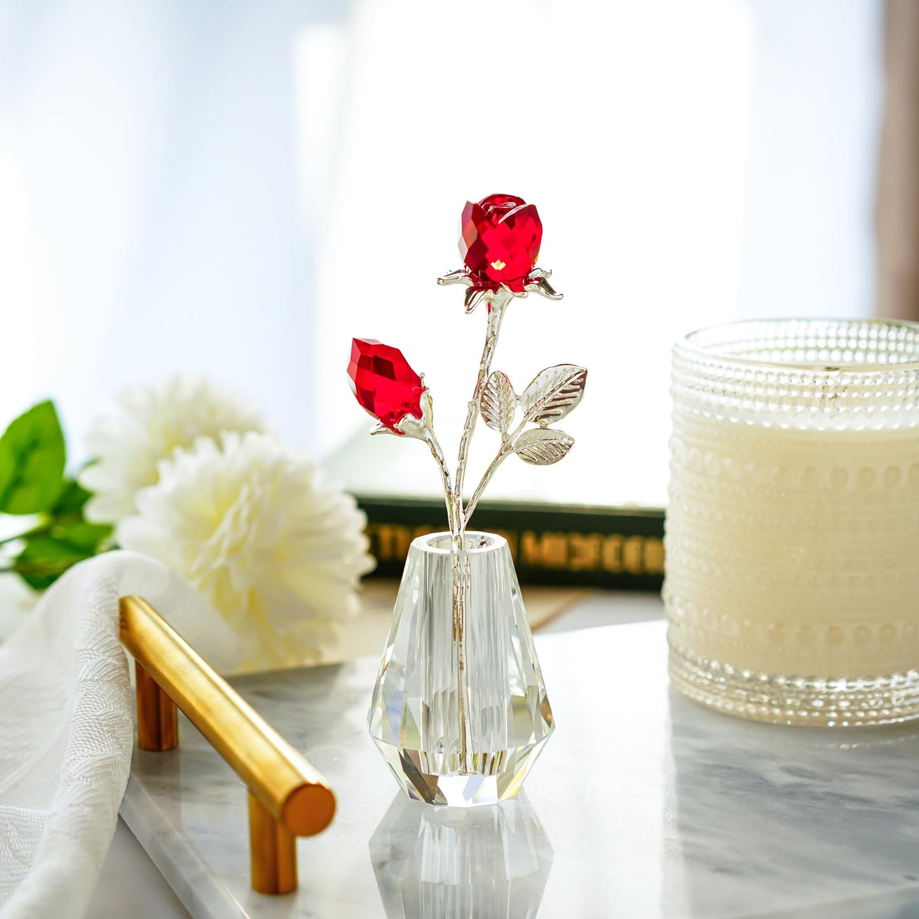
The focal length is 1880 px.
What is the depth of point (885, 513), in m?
0.391
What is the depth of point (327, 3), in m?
0.557
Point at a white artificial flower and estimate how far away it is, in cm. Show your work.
Location: (256, 541)
Opposite edges: (163, 460), (343, 619)
Apparent span = sqrt((343 - 163)**2 + (619 - 460)**2) = 240 px
Physical span ~ 5.8 cm
Depth = focal length * physical span / apparent span = 1880 * 5.8 / 240 = 45.4 cm
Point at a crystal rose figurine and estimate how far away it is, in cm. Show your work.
Location: (468, 576)
Opposite edges: (449, 801), (491, 195)
Apparent span = sqrt((491 - 449)**2 + (801 - 195)**2) = 607 px
Physical span ~ 11.4 cm
Depth = focal length * physical span / apparent span = 1880 * 11.4 / 607 = 35.3 cm
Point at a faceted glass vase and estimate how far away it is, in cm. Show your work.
Location: (460, 677)
Opposite edges: (462, 806), (467, 534)
Apparent span = sqrt((467 - 462)**2 + (806 - 534)**2) = 272 px
Physical span ~ 5.1 cm
Depth = focal length * physical span / apparent span = 1880 * 5.1 / 272 = 35.2 cm
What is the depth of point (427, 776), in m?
0.354
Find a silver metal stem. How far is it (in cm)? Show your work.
Location: (475, 400)
Opposite edges: (455, 547), (499, 291)
Apparent span = sqrt((499 - 455)**2 + (547 - 291)**2) = 260 px
Physical span ~ 4.8 cm
Depth = focal length * physical span / apparent span = 1880 * 4.8 / 260 = 34.7 cm
